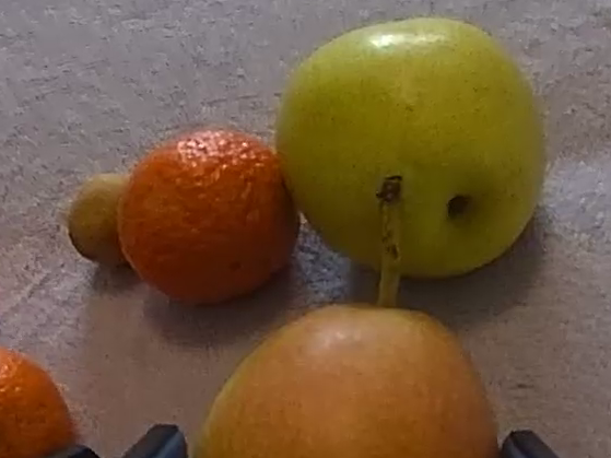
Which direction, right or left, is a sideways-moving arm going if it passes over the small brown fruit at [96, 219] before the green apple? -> right
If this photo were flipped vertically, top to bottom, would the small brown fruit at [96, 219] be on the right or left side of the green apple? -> left
